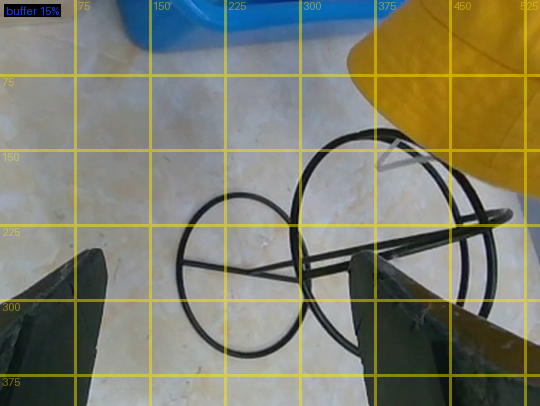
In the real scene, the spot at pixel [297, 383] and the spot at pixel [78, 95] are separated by 31.2 centimeters, point to point.
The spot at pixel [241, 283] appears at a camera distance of 49.0 centimeters.
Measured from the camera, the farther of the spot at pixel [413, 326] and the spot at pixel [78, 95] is the spot at pixel [78, 95].
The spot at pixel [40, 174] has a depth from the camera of 39.8 centimeters.
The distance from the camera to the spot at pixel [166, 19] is 41.1 centimeters.
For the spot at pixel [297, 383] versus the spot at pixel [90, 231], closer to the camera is the spot at pixel [90, 231].
